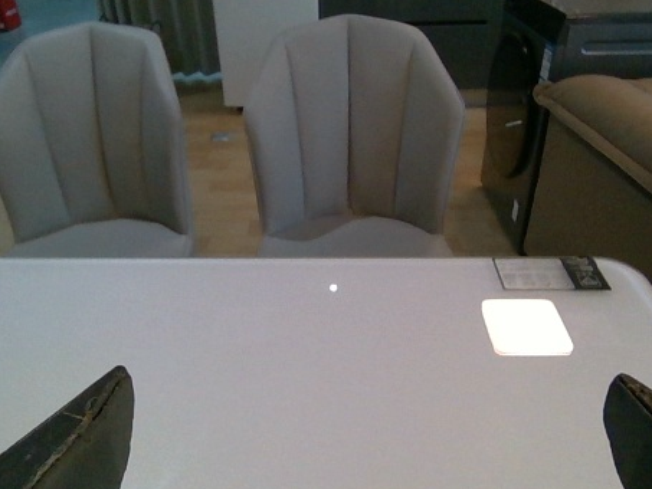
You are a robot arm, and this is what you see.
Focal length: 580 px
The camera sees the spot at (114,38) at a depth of 115.2cm.
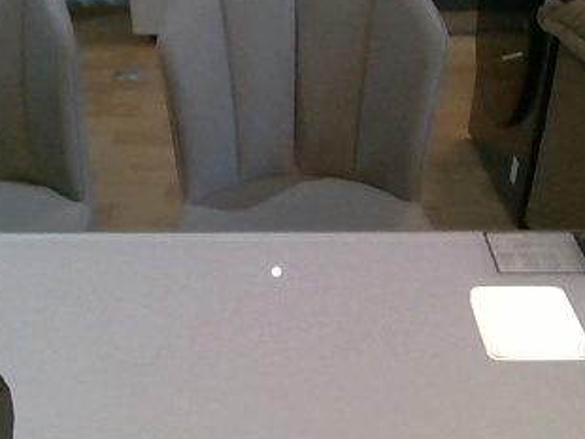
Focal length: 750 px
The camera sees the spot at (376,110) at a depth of 124.2cm.
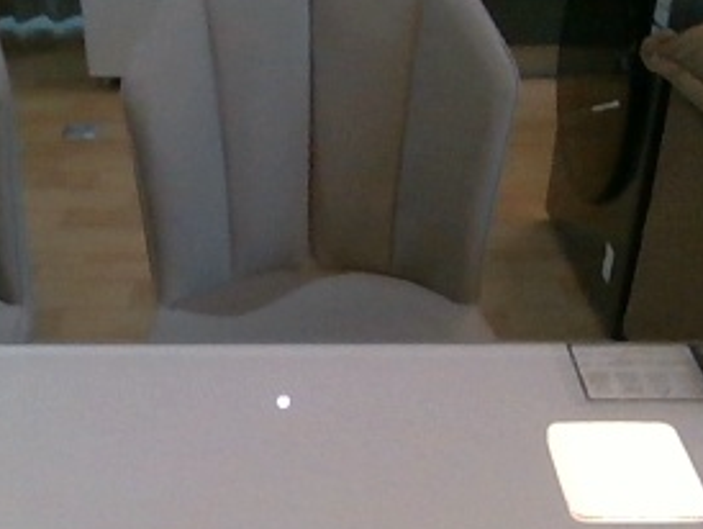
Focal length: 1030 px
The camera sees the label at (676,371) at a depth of 78.4cm.
